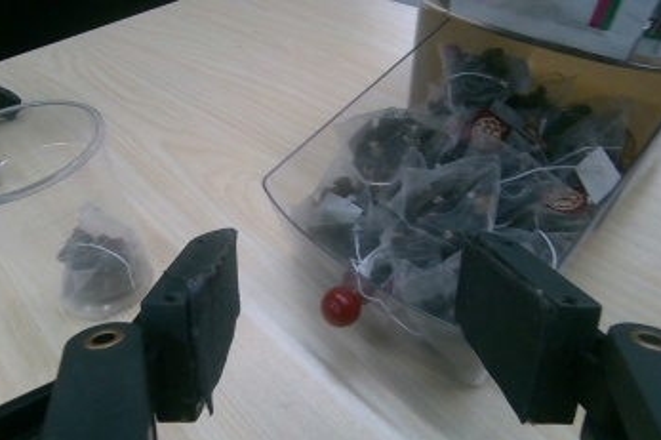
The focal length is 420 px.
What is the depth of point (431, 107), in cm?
22.3
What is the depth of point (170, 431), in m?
0.177
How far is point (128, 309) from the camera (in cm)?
22.0
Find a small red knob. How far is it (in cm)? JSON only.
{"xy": [341, 307], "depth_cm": 17.3}
